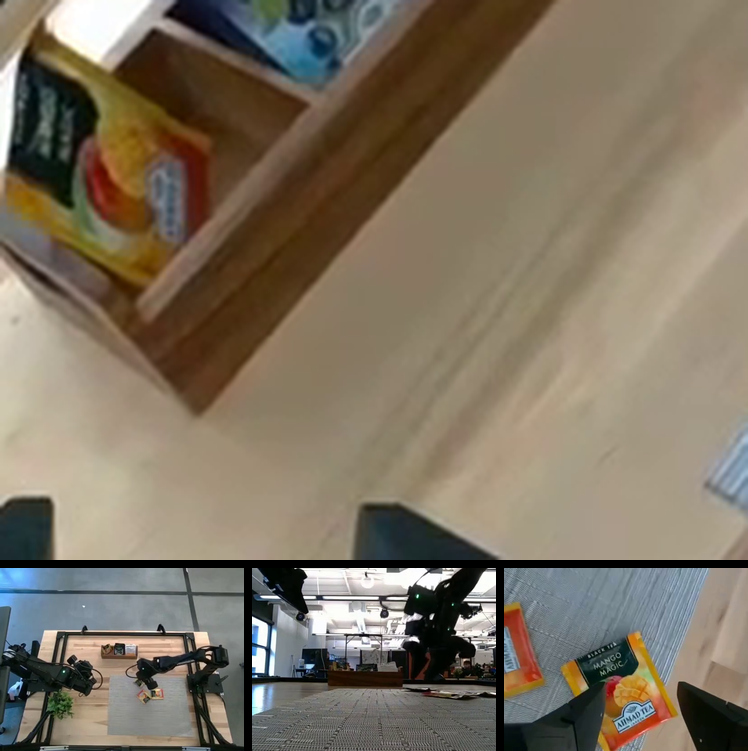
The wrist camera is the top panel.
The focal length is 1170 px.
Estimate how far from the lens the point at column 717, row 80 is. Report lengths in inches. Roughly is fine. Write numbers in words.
fourteen inches

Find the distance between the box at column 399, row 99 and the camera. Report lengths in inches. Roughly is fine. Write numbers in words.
thirteen inches

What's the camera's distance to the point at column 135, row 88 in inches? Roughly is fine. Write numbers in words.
fourteen inches

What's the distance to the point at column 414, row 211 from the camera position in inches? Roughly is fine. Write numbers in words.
fourteen inches

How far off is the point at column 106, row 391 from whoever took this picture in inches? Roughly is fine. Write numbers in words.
fourteen inches

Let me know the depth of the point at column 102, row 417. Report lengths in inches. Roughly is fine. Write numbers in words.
fourteen inches

